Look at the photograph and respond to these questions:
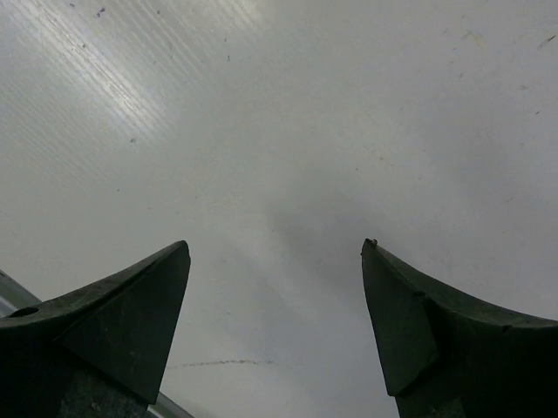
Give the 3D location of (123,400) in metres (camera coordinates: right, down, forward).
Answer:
(-0.044, 0.052, 0.091)

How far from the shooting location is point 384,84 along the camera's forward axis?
0.214m

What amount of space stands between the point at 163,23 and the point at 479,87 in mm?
199

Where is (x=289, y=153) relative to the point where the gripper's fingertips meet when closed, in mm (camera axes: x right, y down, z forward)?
(7, -53, 75)

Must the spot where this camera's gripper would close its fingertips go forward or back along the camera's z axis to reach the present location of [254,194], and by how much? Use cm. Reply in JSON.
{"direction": "forward", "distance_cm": 8.1}

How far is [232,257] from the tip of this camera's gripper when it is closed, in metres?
0.100

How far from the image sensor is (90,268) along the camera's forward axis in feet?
0.793

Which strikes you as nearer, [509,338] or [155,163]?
[509,338]

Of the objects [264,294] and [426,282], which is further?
[264,294]

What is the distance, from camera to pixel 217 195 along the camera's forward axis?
230 mm

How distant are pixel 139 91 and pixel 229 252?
0.391 feet

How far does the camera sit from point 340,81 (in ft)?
0.698

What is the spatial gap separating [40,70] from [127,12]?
0.211 ft

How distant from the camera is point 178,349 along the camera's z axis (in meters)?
0.263

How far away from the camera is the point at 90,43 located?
7.95 inches

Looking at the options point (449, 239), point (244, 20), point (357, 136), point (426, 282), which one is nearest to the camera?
point (426, 282)

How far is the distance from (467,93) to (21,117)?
0.925ft

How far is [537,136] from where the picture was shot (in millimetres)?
226

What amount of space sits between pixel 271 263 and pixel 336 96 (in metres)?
0.121

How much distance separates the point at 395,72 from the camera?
212 millimetres

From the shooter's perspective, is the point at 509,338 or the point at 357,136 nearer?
the point at 509,338

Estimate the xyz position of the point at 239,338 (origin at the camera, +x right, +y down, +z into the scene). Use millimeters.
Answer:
(-36, 100, 262)

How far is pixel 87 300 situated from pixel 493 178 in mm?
246

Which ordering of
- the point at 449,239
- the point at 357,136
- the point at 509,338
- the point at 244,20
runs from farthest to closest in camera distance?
the point at 449,239, the point at 357,136, the point at 244,20, the point at 509,338

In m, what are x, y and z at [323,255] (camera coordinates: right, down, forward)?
(0.026, 0.034, 0.244)

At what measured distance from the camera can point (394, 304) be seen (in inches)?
4.07

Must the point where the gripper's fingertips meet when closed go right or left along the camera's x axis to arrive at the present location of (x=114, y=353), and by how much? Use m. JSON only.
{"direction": "left", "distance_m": 0.039}
